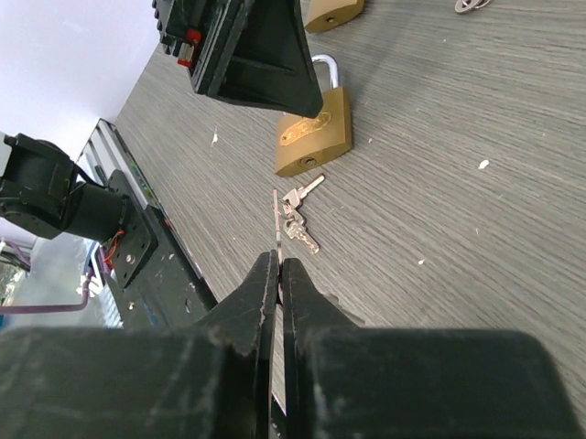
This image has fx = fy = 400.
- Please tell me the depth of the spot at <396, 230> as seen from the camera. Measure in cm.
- around 23.6 centimeters
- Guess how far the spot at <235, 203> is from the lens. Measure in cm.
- around 35.4 centimeters
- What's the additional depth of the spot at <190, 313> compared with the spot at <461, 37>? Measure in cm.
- around 9.8 centimeters
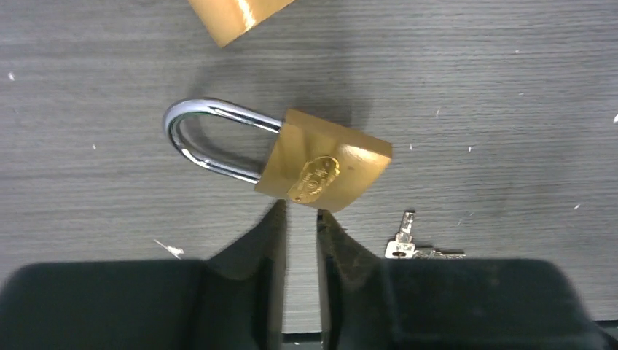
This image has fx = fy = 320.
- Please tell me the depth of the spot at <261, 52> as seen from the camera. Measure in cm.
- around 14.9 centimeters
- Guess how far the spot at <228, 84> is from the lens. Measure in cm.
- around 15.6 centimeters
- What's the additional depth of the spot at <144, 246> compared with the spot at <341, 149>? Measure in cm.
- around 7.5 centimeters
